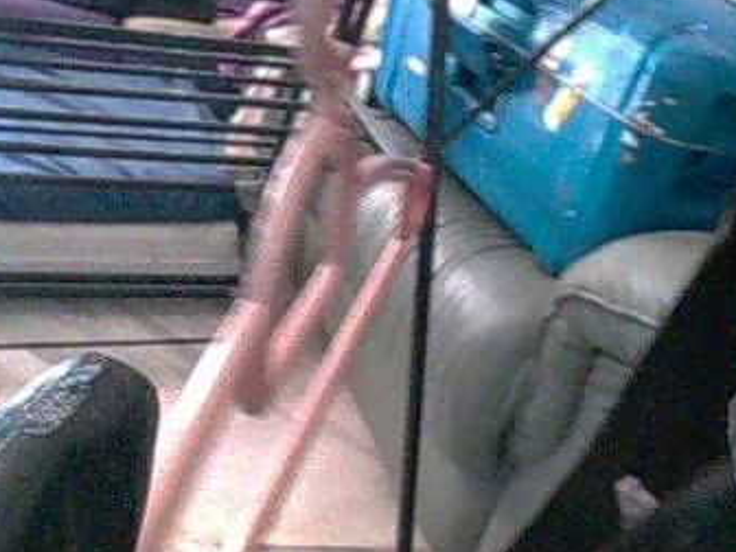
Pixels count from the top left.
> Would point (x=520, y=123) be farther from the viewpoint than point (x=610, y=312)?
Yes
> Depth estimate for point (x=79, y=373), please. Report lengths in inches.
3.5
> For the log: distance between point (x=79, y=373) and point (x=3, y=518)? Report lengths in inches.
1.0
> Can you tell how far point (x=143, y=472) is from the camera? Report lengths in inches.
3.6
